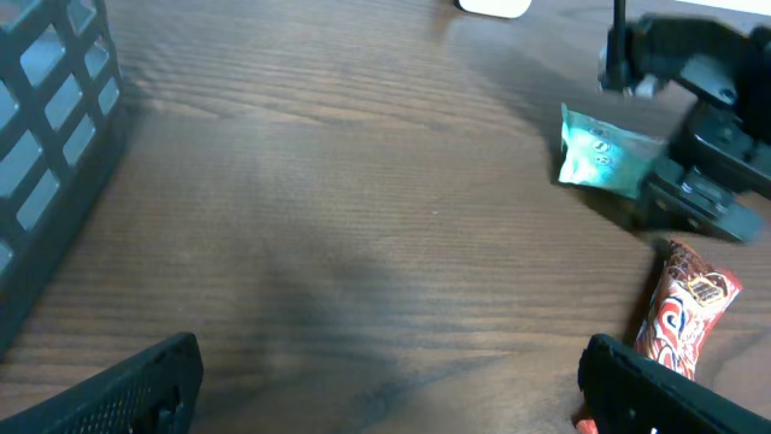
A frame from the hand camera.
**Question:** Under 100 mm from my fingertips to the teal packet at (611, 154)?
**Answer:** no

